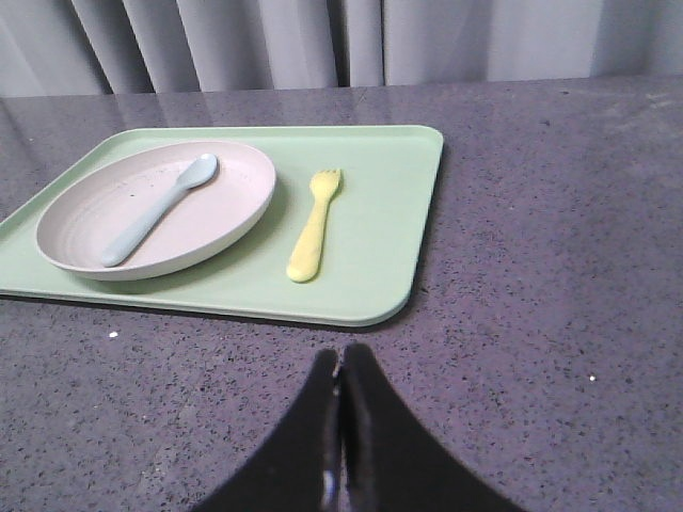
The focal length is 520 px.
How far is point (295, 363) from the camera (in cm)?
31.7
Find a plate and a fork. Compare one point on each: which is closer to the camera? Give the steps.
Plate: at (100, 205), depth ≈ 48.0 cm
Fork: at (304, 260), depth ≈ 37.9 cm
Depths: 37.9 < 48.0
Closer: fork
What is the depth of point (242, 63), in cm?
70.6
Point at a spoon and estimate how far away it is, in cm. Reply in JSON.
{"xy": [200, 171], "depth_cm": 49.6}
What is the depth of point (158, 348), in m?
0.342
